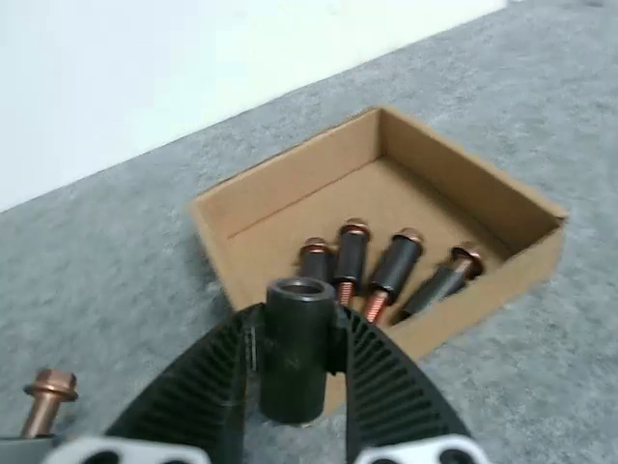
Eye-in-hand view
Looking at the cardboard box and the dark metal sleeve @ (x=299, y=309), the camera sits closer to the dark metal sleeve.
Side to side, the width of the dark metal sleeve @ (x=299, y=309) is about 18 mm.
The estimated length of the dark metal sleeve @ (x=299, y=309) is 40 mm.
